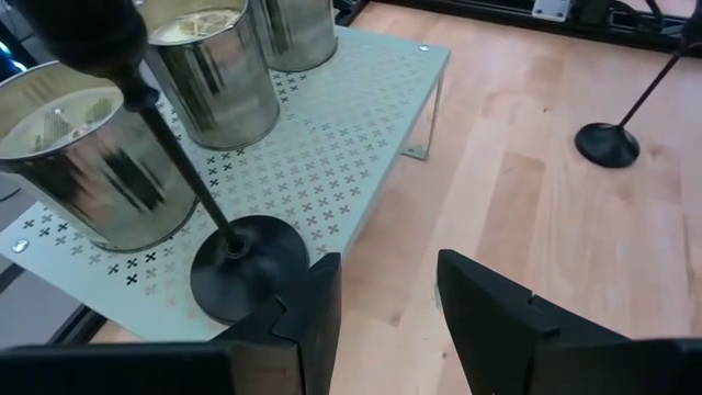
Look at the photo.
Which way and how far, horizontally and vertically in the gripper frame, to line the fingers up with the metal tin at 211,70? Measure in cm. 10 cm left / 6 cm up
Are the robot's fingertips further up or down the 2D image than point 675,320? up
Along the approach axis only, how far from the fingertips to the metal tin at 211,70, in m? around 0.13 m
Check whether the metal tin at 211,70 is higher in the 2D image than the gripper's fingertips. yes
